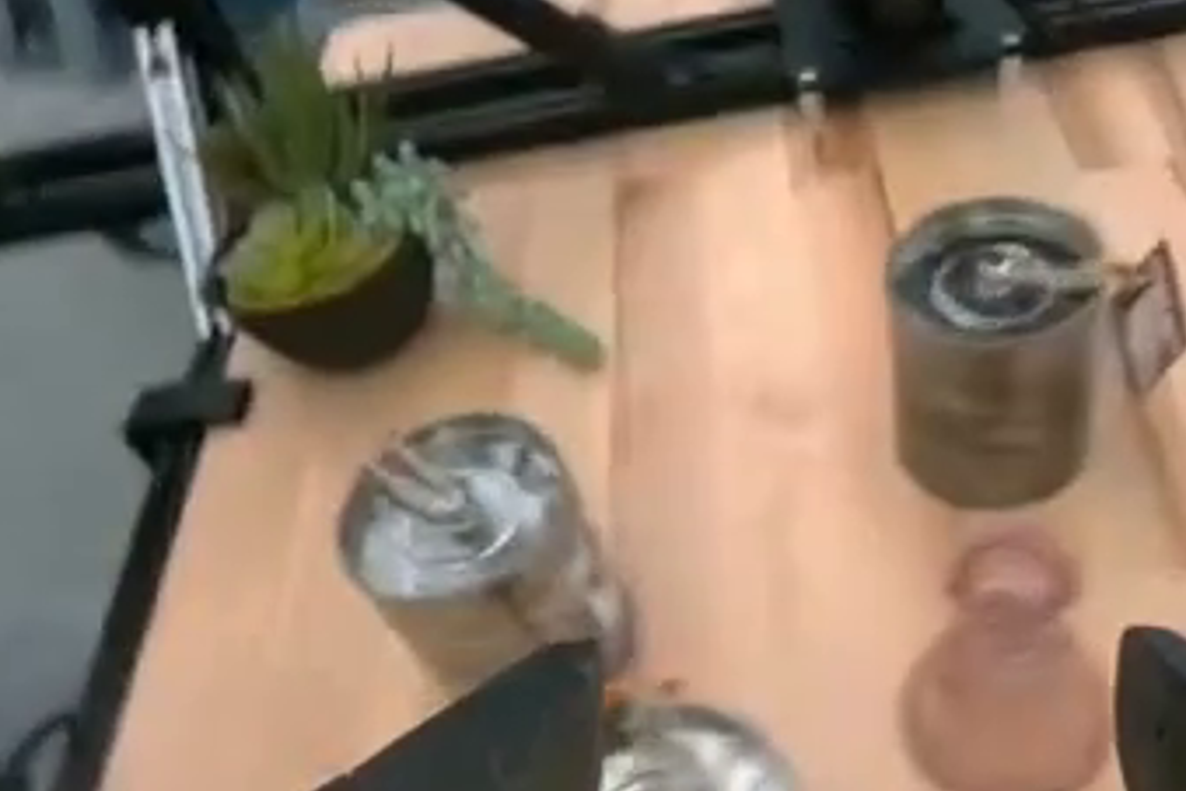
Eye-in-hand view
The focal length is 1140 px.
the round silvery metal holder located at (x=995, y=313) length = 112 mm.
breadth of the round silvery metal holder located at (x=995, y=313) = 67 mm.
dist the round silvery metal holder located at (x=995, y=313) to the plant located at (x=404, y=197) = 276 mm.
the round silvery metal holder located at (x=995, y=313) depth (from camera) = 379 mm.
